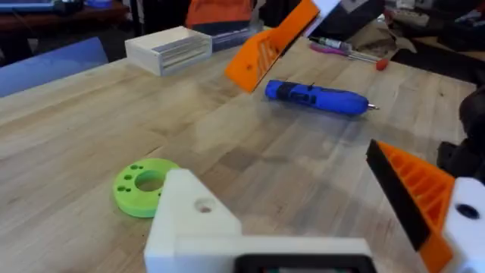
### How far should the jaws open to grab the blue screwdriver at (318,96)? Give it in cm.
4.3 centimetres.

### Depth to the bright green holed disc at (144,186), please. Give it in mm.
362 millimetres.

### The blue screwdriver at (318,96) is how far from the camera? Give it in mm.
542 millimetres.

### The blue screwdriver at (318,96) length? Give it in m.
0.223 metres.

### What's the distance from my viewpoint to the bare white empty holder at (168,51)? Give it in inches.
24.6 inches.

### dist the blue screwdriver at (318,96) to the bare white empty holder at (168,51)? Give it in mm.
347 millimetres.

